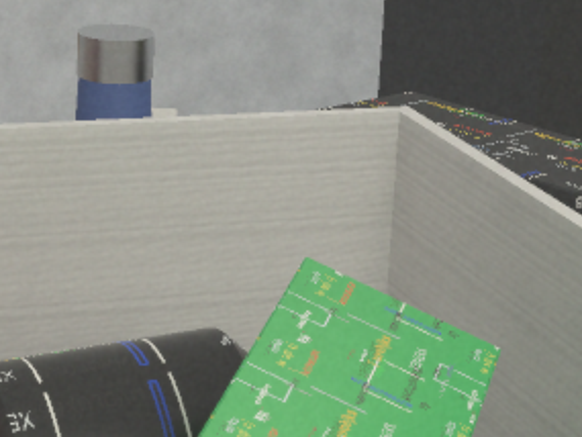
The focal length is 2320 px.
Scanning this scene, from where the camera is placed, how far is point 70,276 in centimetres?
83.3

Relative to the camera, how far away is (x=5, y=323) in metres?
0.829

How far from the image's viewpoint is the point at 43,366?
71.9 centimetres

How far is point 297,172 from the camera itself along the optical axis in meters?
0.853

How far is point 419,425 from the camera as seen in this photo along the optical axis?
614mm

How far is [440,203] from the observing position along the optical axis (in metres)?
0.831

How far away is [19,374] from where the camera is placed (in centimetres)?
71.4
